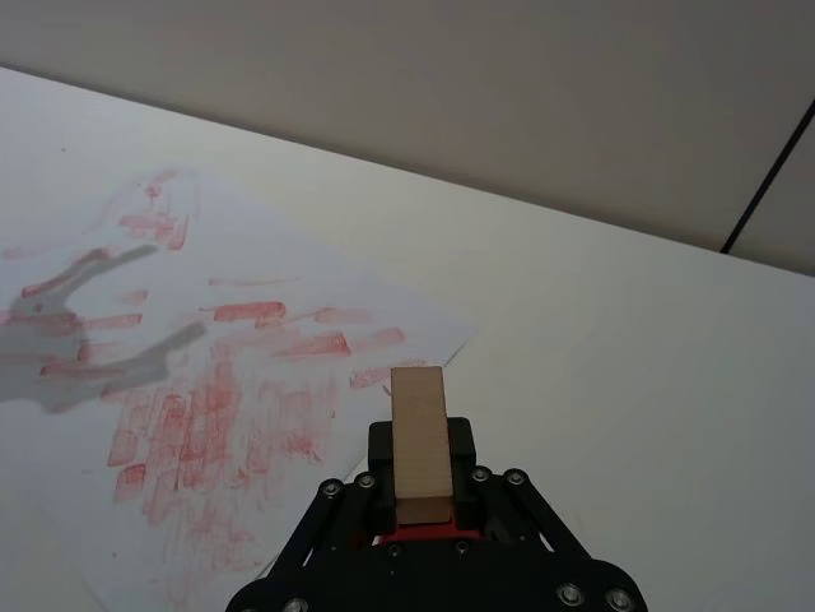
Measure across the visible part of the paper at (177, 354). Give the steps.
Physical size ≈ 20.8 cm
Opposite edges: (44, 504), (294, 225)
Size in the image = √((294 - 44)² + (504 - 225)²) = 375 px
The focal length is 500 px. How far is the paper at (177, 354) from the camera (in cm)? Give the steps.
Depth = focal length × physical size / size in the image = 500 × 20.8 / 375 = 27.7 cm
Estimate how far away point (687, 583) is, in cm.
20.5
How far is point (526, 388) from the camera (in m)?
0.266
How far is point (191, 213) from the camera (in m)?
0.356
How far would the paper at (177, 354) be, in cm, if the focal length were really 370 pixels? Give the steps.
Depth = focal length × physical size / size in the image = 370 × 20.8 / 375 = 20.5 cm
